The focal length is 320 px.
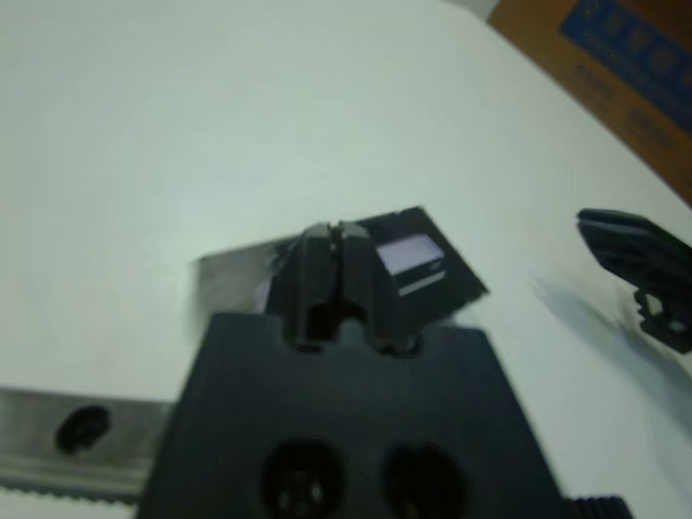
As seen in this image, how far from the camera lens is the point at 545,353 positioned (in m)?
0.173

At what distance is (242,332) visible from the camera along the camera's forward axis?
54mm

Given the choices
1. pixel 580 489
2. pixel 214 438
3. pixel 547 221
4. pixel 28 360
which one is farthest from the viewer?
pixel 547 221

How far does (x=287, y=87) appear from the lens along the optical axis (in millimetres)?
227

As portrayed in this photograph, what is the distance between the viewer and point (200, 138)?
166 mm

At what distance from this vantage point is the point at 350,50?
311 millimetres

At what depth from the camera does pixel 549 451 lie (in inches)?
5.45

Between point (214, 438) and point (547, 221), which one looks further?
point (547, 221)

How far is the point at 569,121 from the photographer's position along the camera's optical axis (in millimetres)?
495

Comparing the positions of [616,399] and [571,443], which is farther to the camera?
[616,399]

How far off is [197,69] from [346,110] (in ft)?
0.342

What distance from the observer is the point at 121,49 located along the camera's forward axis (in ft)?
0.601

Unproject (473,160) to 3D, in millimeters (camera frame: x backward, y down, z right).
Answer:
(-275, -87, 126)

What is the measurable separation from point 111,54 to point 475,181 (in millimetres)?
258

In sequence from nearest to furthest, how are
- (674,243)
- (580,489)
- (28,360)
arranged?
1. (28,360)
2. (580,489)
3. (674,243)

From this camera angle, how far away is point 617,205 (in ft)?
1.181

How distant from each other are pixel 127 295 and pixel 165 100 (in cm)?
11.9

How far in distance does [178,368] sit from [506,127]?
404 millimetres

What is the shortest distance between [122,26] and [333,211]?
7.09 inches

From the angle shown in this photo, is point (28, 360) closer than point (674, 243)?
Yes

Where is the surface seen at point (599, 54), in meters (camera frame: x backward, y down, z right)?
(-1.429, -0.956, 1.259)

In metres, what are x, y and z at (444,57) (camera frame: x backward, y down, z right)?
(-0.425, -0.272, 0.157)

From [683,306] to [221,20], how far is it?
371 mm
